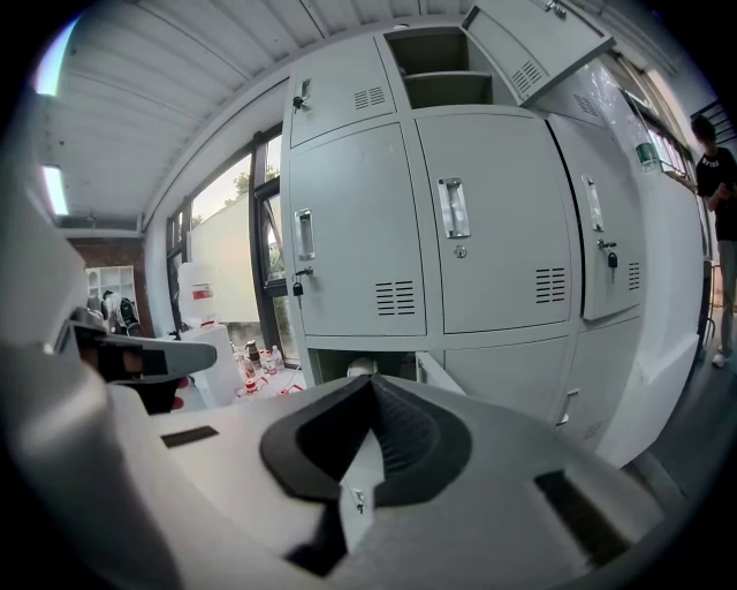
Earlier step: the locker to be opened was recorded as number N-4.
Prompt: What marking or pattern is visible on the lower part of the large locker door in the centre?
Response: Rows of horizontal vent slots

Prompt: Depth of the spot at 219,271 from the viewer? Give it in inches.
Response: 60.2 in

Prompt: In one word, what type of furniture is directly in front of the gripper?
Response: Lockers

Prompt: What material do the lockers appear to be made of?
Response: The lockers appear to be made of painted metal.

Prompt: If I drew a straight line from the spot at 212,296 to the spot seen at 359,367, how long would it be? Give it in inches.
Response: 50.5 in

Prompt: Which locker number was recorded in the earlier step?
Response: Locker number N-4

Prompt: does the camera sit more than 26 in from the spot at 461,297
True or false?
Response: False

